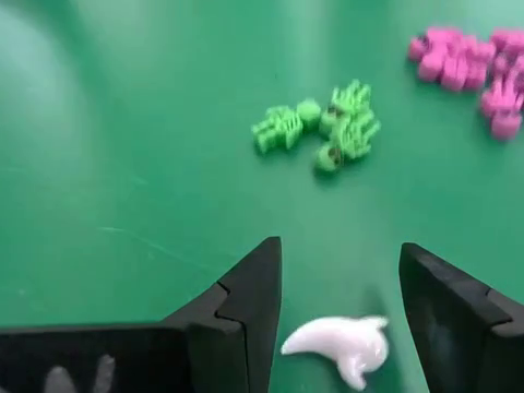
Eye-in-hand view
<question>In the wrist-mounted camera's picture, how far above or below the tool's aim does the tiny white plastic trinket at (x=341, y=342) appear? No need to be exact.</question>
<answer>down by 28 millimetres</answer>
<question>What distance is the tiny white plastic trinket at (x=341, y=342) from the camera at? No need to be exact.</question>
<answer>113 millimetres</answer>
